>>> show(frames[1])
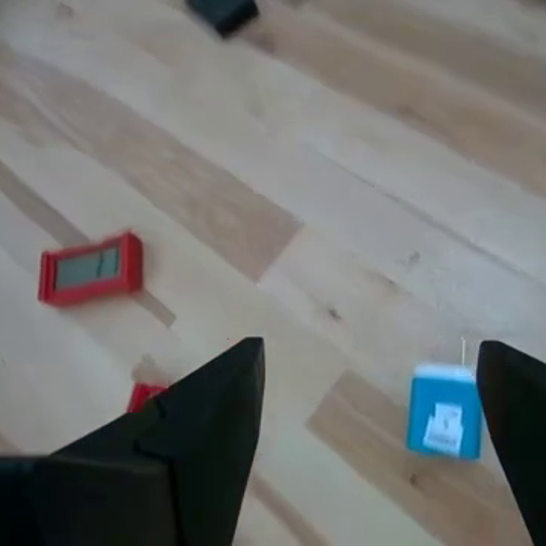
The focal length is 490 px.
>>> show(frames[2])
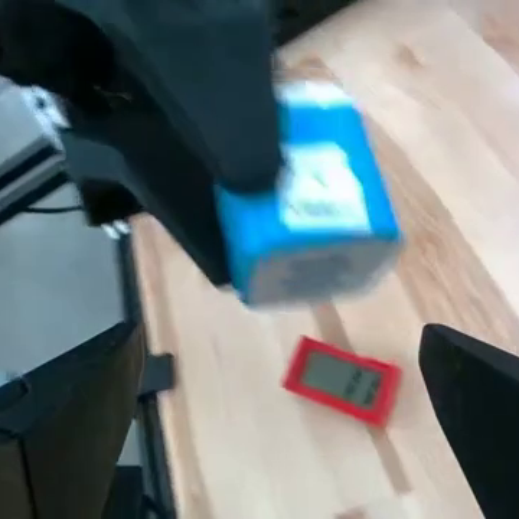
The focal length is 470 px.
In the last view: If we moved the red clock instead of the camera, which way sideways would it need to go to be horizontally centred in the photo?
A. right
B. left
B
